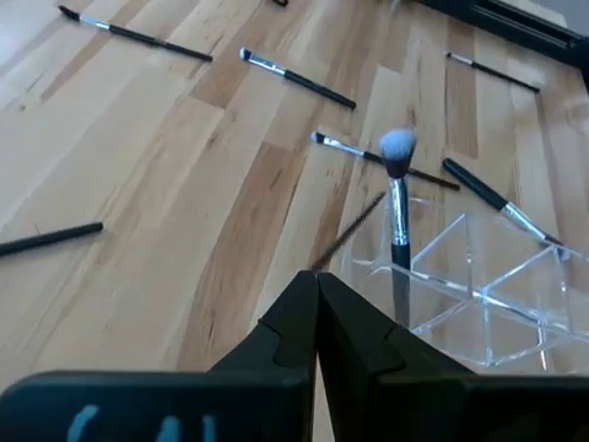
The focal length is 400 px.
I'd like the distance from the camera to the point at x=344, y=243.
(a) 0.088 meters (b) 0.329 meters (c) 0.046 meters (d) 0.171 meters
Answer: b
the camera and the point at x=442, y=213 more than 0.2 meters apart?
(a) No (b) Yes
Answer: b
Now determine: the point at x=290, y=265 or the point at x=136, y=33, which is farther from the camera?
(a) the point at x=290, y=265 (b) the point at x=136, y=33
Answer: b
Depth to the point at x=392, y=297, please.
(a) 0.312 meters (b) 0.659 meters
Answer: a
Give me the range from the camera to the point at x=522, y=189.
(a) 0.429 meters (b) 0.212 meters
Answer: a
